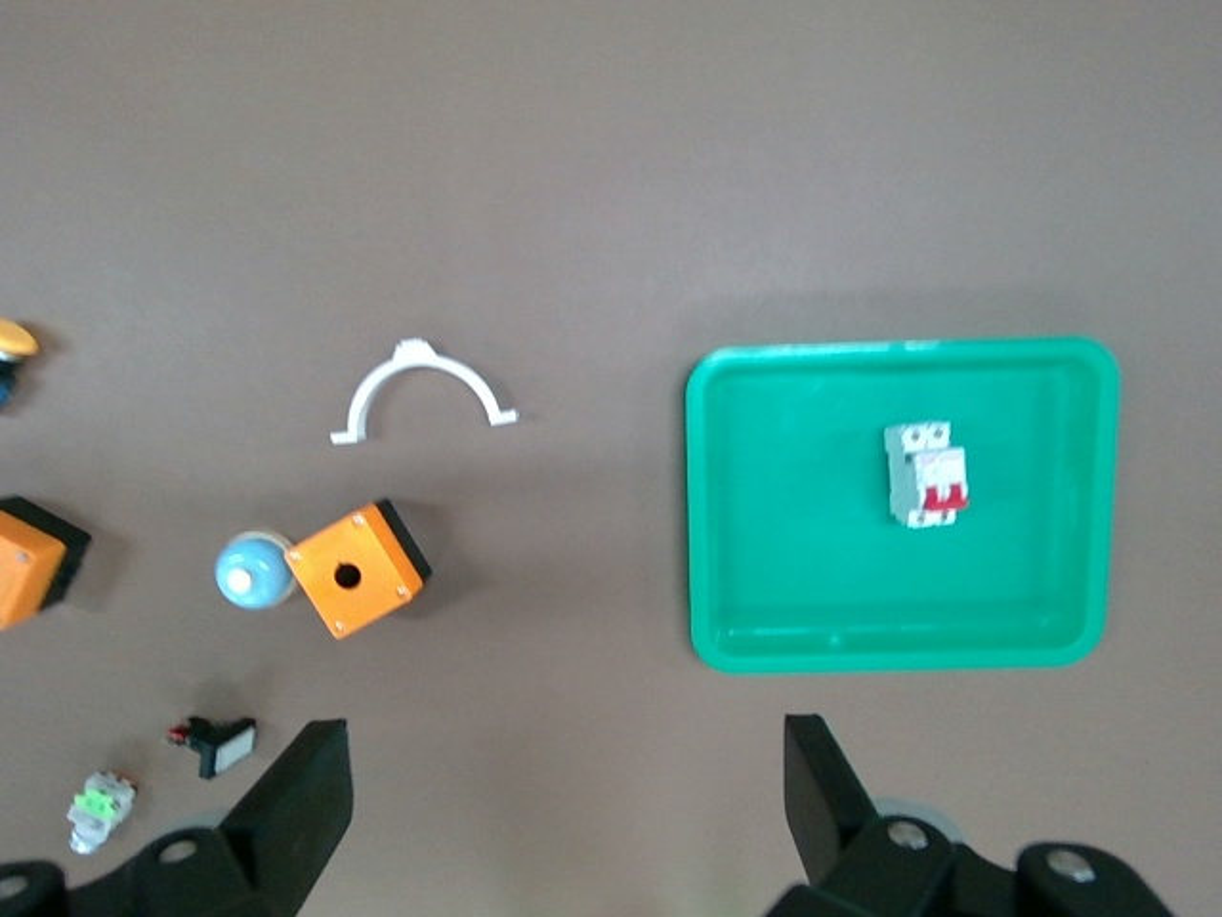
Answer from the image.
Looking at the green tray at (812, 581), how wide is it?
32.6cm
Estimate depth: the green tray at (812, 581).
61.4cm
